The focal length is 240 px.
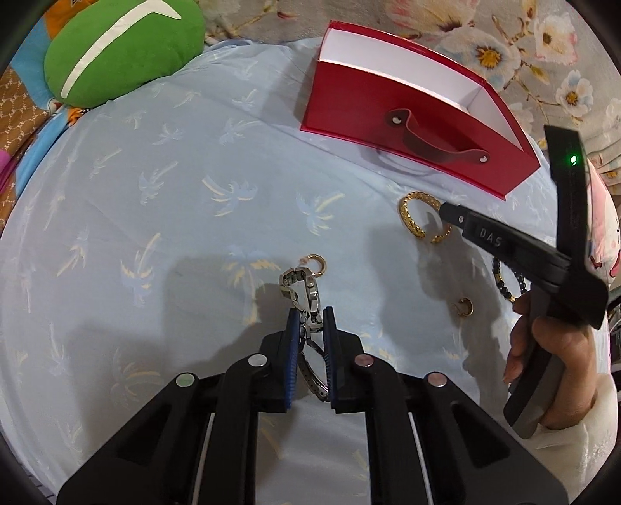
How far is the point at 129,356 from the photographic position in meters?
0.12

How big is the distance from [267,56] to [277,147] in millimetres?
247

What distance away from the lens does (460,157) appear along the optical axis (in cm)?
22.0

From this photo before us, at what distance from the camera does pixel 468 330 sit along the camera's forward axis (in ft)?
0.56

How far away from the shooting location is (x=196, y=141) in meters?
0.22

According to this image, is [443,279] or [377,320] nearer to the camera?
[377,320]

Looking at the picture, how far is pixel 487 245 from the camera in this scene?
114mm

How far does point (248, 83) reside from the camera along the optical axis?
286 millimetres

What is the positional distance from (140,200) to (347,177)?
0.20 metres

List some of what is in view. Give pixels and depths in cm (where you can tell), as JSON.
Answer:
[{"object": "dark beaded bracelet", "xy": [509, 278]}, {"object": "bedsheet", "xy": [155, 233], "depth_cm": 16.3}, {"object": "small gold hoop earring", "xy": [315, 263]}, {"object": "silver wristwatch", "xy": [305, 295], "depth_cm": 13.8}, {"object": "green cushion", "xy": [124, 51]}]

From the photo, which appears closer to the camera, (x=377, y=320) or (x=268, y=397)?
(x=268, y=397)

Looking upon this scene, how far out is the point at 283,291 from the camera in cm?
13.7

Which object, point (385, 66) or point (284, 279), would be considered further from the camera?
point (385, 66)

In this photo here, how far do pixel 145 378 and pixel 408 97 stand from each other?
327 mm

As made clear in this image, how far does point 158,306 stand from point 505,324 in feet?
1.03

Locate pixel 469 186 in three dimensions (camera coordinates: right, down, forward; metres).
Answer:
(0.218, -0.090, 0.266)

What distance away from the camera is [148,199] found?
0.575 feet

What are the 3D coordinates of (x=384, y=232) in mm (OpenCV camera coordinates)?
(64, -17, 199)
